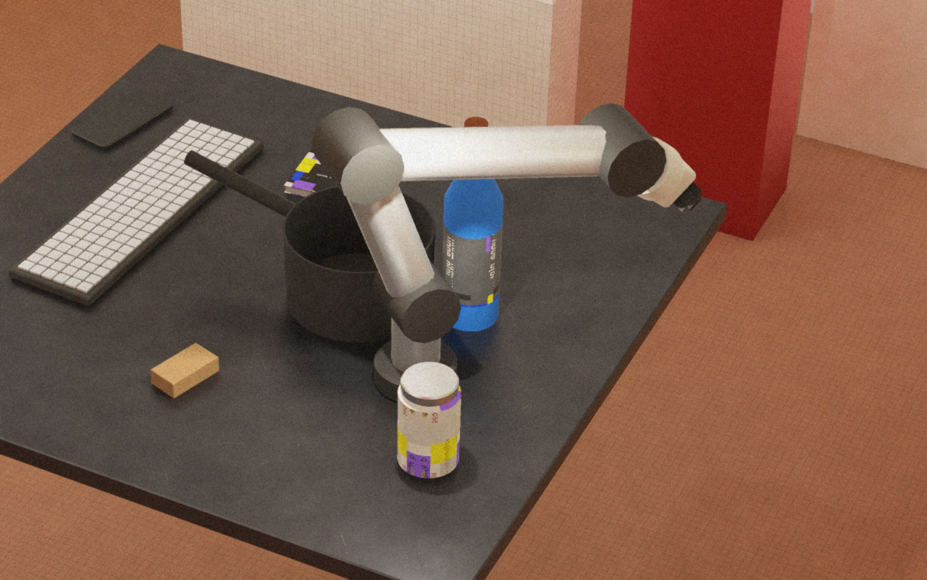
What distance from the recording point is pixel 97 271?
3.08 m

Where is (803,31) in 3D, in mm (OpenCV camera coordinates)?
(655, -497, 4424)

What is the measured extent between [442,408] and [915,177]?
225.7 centimetres

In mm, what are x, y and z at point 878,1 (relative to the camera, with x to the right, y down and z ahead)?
(827, -574, 4584)

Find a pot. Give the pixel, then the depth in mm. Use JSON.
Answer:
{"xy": [327, 245], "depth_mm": 3122}

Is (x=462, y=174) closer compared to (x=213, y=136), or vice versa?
(x=462, y=174)

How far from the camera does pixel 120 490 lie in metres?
2.78

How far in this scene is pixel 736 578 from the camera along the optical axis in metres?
3.78

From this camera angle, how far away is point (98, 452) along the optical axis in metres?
2.81

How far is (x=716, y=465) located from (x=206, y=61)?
116.3cm

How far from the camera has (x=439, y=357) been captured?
2.91 m

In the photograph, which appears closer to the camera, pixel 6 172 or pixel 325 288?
pixel 325 288

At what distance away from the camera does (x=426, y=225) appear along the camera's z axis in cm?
304.7

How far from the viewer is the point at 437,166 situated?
2687mm

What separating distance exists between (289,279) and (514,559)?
976 mm

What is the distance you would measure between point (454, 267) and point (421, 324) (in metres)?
0.16

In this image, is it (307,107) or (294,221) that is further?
(307,107)

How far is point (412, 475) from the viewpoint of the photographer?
2.79 meters

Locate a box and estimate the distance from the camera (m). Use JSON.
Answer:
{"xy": [185, 370], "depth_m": 2.904}
